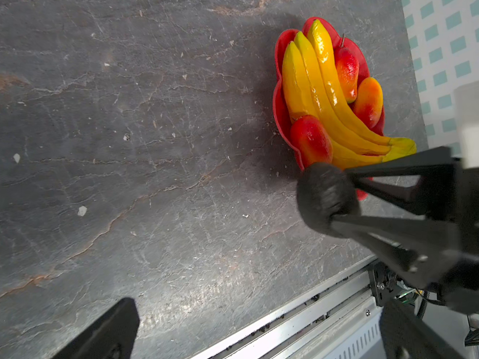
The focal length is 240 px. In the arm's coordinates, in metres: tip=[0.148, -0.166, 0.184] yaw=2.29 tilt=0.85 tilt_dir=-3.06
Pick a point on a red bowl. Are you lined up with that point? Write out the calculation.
Red bowl: at (280, 112)
Going straight down, the gripper lands at: (150, 261)
Offset right in the image ≈ 0.131 m
Offset up in the image ≈ 0.159 m
Image right, in the arm's axes = (cos(yaw), sin(yaw)) = (cos(2.29), sin(2.29)) = (-0.659, 0.752)
Image up, in the arm's axes = (-sin(yaw), cos(yaw)) = (-0.752, -0.659)
Move = offset right * image right + offset up * image up = 0.131 * (-0.659, 0.752) + 0.159 * (-0.752, -0.659) = (-0.206, -0.006) m
Target = tip + move = (0.148, -0.166) + (-0.206, -0.006) = (-0.058, -0.172) m
Length of the move = sqrt((-0.206)^2 + (-0.006)^2) = 0.206 m
Lined up (within 0.02 m)? 0.206 >= 0.02, so no
